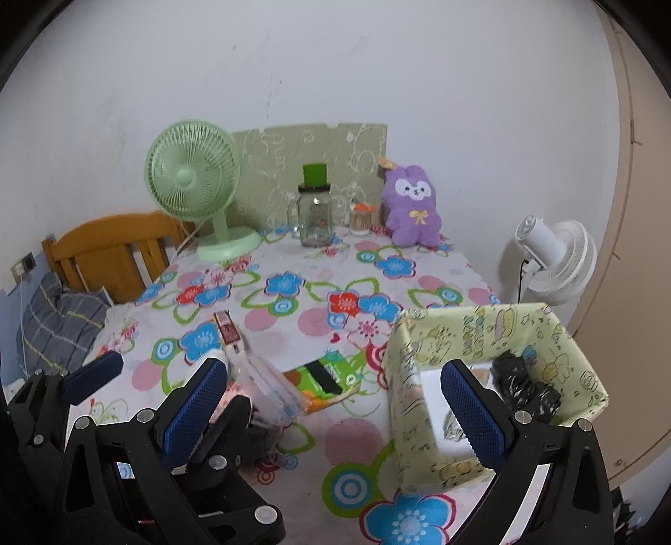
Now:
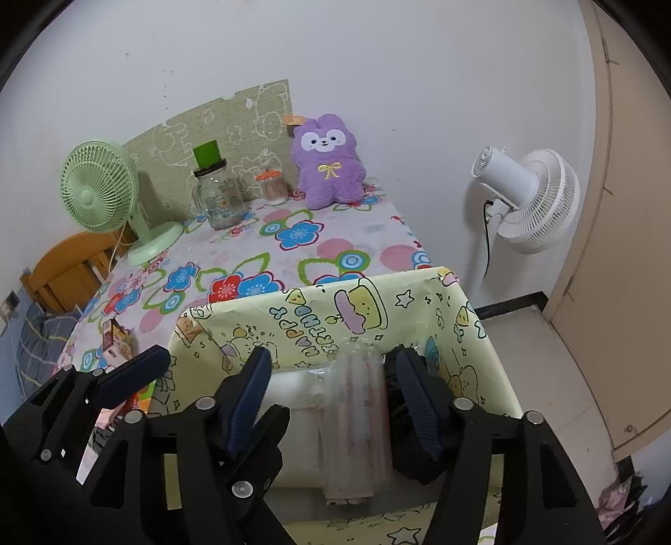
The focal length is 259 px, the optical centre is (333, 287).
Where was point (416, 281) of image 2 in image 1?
[533, 309]
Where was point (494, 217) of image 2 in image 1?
[528, 273]
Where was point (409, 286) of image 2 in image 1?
[529, 311]
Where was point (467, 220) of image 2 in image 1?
[500, 274]
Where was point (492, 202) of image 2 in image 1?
[527, 261]
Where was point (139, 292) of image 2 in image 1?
[227, 289]
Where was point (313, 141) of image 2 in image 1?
[407, 188]
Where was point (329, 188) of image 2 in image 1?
[417, 232]
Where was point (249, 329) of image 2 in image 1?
[442, 330]
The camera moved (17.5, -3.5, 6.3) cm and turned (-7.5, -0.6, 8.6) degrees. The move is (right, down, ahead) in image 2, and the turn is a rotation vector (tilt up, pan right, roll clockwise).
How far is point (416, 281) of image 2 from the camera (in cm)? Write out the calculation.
In image 1: (533, 309)
Lens distortion: too large to triangulate
Depth: about 16.3 cm
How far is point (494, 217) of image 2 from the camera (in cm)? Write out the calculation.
In image 1: (528, 273)
Lens distortion: too large to triangulate
Depth: about 52.4 cm
